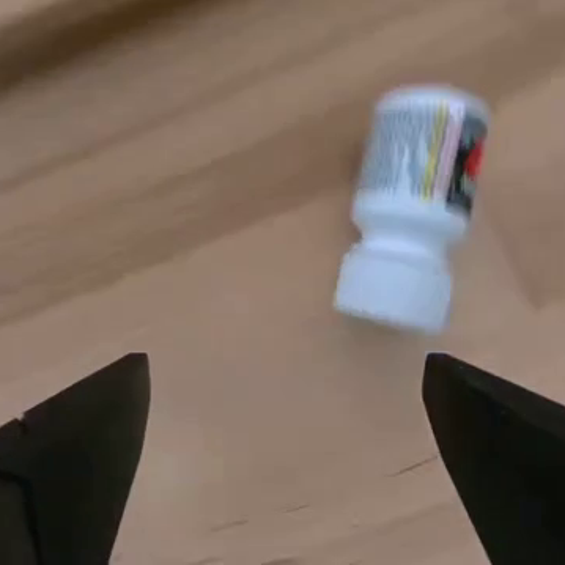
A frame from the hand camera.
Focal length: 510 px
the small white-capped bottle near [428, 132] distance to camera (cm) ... 15.1
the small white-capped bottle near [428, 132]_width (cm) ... 3.4
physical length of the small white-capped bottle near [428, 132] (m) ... 0.073
